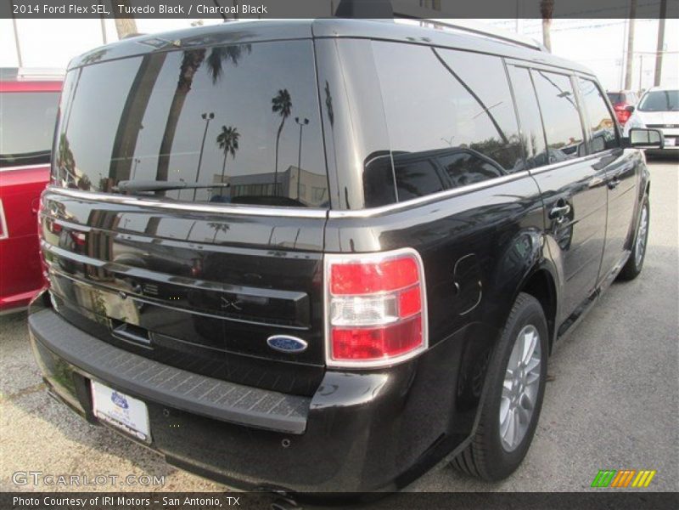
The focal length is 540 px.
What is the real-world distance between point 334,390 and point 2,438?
2236 mm

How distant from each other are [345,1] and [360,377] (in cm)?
136

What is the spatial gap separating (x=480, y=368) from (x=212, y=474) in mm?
1049

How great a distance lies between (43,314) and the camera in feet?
8.50

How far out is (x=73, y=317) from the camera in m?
2.42

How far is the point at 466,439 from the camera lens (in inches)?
80.4

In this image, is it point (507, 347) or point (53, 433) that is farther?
point (53, 433)

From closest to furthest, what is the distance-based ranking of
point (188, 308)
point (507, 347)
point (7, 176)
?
point (188, 308) → point (507, 347) → point (7, 176)

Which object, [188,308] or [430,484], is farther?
[430,484]

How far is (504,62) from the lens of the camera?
257 cm

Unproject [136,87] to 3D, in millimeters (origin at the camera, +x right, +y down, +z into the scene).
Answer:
(-804, -660, 2123)

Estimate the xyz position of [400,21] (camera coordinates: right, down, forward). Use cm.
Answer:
(23, -88, 203)

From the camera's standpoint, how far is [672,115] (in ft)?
43.3

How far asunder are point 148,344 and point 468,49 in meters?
1.78

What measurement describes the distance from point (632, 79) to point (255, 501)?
39970 millimetres

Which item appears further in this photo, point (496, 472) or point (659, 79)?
point (659, 79)

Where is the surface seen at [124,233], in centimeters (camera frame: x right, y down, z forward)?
(-81, -8, 202)

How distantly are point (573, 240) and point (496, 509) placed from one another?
1481 mm

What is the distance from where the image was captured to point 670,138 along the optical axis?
43.2 feet

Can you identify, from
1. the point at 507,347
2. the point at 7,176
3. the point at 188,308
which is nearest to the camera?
the point at 188,308

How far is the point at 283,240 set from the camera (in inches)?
65.5

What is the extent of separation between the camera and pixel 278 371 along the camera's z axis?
1.75 metres

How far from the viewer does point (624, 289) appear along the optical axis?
4906 millimetres
